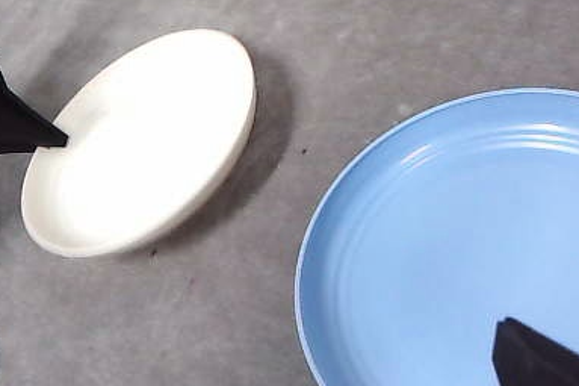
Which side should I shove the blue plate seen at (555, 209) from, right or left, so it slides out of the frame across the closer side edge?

Left.

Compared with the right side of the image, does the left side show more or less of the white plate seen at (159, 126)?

More.

